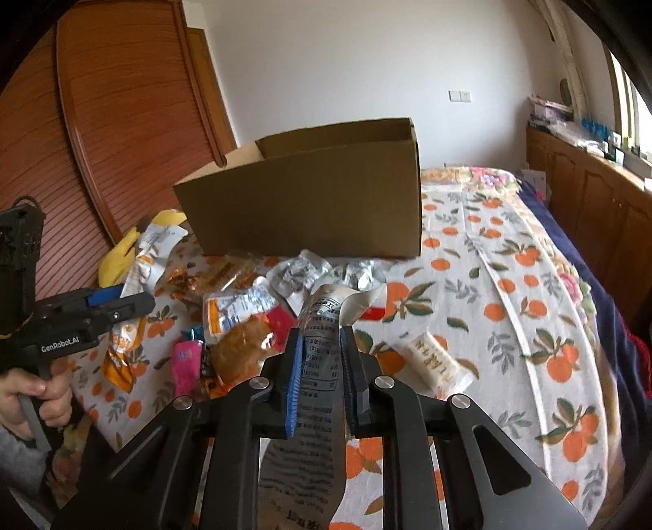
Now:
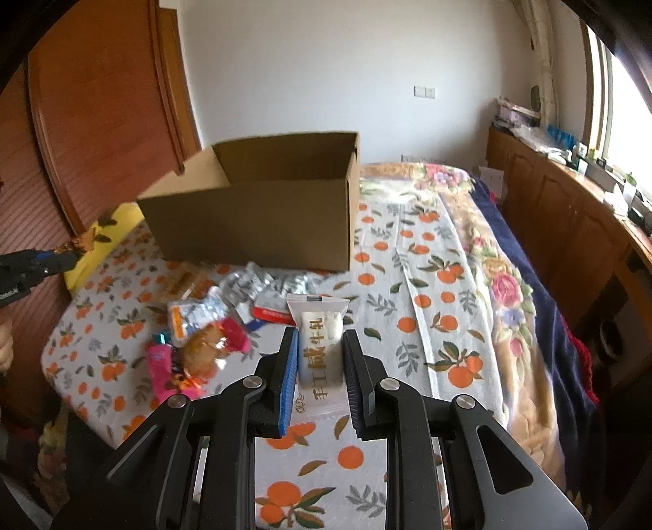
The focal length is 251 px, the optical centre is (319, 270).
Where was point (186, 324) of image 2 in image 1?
[224, 318]
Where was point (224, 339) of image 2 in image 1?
[271, 336]
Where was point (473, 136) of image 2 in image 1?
[511, 139]
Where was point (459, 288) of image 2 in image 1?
[540, 271]
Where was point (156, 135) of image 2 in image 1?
[196, 147]
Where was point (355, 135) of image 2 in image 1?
[407, 120]
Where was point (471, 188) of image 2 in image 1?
[518, 188]
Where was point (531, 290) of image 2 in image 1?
[589, 287]
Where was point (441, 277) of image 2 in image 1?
[519, 261]
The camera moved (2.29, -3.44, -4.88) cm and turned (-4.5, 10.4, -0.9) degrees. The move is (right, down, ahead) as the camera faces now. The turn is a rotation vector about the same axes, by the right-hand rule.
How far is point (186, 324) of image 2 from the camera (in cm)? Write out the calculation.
In image 1: (224, 318)
Lens distortion: too large to triangulate
Depth: about 24.7 cm
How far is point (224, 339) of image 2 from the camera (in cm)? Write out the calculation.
In image 1: (271, 336)
Lens distortion: too large to triangulate
Depth: about 22.8 cm
